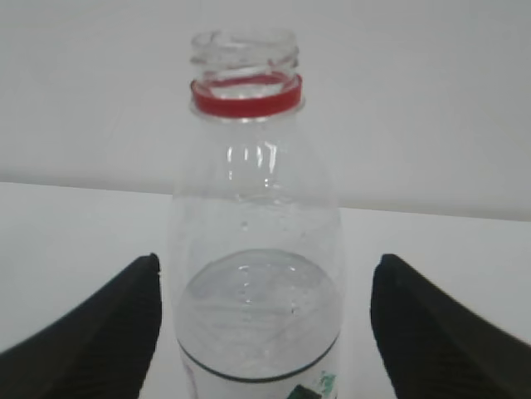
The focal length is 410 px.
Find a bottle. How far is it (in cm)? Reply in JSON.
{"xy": [280, 262], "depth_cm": 36.8}
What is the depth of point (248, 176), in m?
0.446
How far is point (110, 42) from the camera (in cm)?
39.6
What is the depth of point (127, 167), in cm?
47.4
